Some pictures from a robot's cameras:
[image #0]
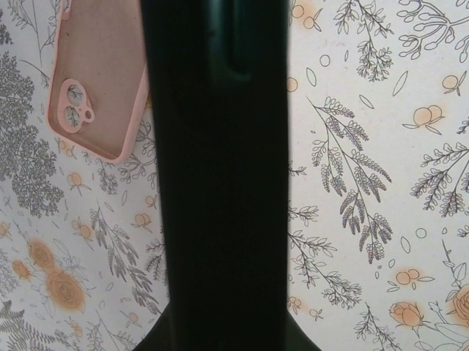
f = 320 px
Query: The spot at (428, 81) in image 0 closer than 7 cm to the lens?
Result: No
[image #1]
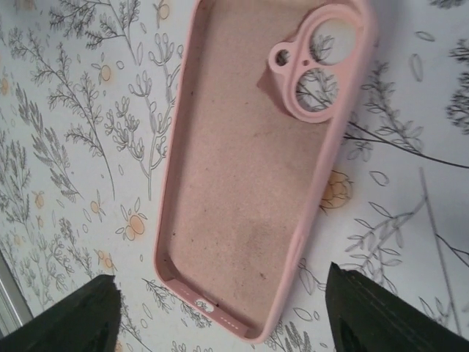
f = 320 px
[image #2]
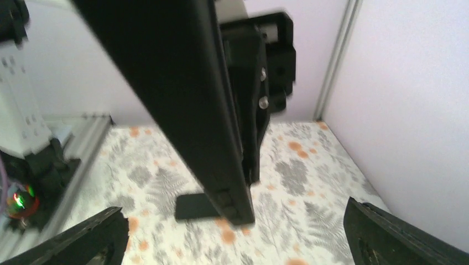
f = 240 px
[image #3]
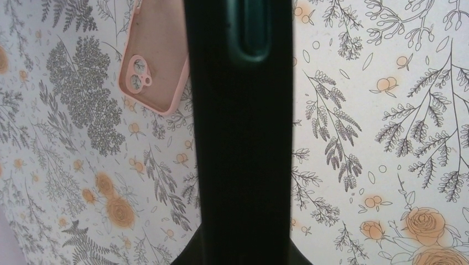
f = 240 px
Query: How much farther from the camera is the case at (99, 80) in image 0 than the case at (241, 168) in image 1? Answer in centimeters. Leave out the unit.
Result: 7.6
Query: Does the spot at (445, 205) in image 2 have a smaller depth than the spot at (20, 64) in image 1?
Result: No
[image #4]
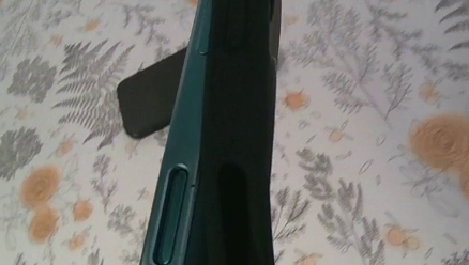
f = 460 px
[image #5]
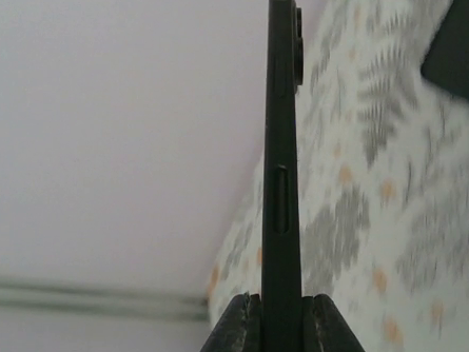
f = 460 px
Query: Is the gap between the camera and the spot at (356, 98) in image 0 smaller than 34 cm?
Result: Yes
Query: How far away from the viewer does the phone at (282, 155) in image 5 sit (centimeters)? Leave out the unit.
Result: 10.5
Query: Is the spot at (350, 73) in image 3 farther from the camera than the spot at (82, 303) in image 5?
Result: No
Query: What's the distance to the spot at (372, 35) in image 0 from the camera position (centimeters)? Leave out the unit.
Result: 17.3
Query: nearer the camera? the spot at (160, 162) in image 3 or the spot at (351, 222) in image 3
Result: spot at (351, 222) in image 3
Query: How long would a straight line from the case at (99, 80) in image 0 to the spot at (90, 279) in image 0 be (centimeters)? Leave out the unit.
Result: 17.9
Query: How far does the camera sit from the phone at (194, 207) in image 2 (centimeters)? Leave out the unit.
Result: 51.6
